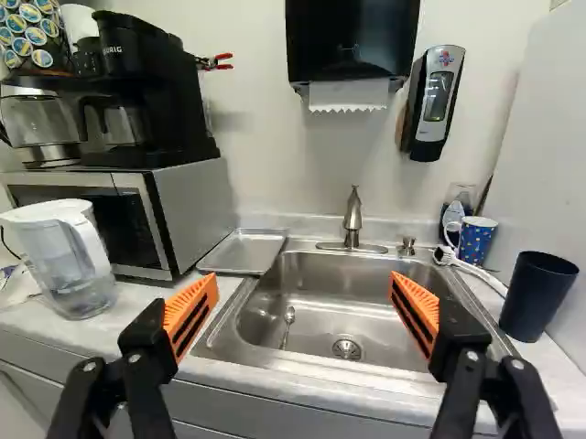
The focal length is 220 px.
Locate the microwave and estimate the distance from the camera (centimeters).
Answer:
[197,210], 66.9 centimeters

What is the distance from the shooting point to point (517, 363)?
0.326 feet

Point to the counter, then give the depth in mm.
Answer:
(366,398), 351 mm

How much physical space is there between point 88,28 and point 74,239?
70.5 cm

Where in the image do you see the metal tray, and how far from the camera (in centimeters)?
[244,251], 77.3 centimeters

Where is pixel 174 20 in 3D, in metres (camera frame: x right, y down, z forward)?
(-0.422, -0.694, 0.704)

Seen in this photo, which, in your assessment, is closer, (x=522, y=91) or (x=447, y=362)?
(x=447, y=362)

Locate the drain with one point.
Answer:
(347, 347)

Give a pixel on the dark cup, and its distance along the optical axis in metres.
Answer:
(539,296), 0.387 metres

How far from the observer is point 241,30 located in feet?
2.253

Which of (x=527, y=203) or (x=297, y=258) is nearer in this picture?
(x=527, y=203)

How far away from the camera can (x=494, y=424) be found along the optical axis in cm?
31.7

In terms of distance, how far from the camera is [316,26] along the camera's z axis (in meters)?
0.482

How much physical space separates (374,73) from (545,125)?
0.415m

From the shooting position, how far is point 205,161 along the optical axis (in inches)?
27.42

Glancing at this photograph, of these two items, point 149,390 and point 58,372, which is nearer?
point 149,390

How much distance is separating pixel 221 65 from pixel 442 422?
0.877 meters

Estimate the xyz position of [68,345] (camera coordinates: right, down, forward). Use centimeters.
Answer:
(-50.3, 25.0, 45.6)

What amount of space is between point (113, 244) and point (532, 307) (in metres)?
0.971

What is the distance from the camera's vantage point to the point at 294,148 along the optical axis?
2.657ft

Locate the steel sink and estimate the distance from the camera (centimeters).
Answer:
[320,306], 80.2 centimeters

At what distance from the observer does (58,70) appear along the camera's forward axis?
26.26 inches

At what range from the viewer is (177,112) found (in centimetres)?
59.7
